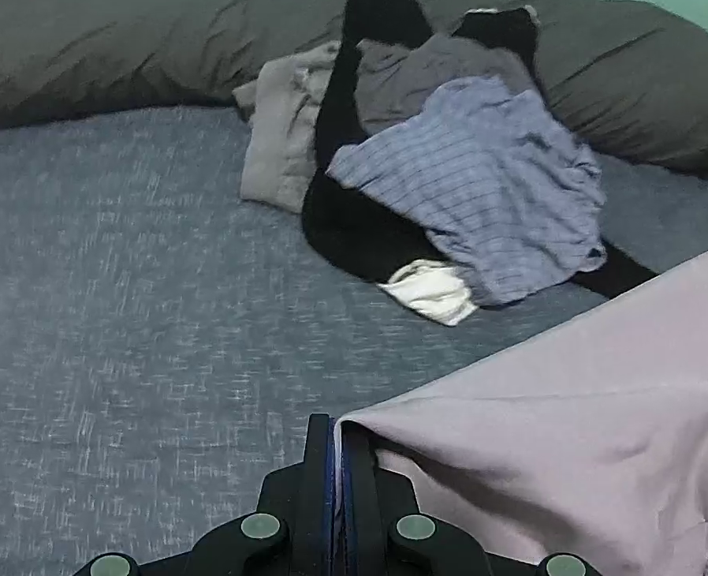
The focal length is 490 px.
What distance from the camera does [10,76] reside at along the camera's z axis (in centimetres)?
44.1

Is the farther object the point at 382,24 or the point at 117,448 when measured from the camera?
the point at 382,24

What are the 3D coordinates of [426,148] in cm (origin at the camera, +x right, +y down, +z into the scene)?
(7.3, -13.9, 47.0)

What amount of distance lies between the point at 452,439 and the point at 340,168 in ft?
1.241

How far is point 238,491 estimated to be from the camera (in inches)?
11.77

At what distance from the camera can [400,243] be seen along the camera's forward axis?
1.491 ft

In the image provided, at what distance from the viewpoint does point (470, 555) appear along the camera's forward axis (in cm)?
6.9

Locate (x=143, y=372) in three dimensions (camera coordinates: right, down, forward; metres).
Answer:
(-0.160, 0.063, 0.344)

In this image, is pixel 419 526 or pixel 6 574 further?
pixel 6 574

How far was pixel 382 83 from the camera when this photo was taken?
19.72 inches

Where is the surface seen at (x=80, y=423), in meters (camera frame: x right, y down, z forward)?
(-0.197, 0.097, 0.304)

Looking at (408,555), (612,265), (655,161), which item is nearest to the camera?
(408,555)

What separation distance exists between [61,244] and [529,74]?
62.2 cm

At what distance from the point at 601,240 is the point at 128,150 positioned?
58.1 centimetres

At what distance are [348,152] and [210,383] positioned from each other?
253mm

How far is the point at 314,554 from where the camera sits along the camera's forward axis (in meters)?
0.073

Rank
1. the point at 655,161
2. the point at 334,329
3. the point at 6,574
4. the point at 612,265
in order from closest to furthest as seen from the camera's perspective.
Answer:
the point at 6,574
the point at 334,329
the point at 612,265
the point at 655,161

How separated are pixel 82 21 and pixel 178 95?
0.165 metres

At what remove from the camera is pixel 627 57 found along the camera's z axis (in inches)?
26.11

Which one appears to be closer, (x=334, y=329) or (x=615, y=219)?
(x=334, y=329)

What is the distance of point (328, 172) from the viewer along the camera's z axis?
0.460 m

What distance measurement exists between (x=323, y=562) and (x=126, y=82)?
58.3 cm

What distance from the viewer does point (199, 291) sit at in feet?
1.333
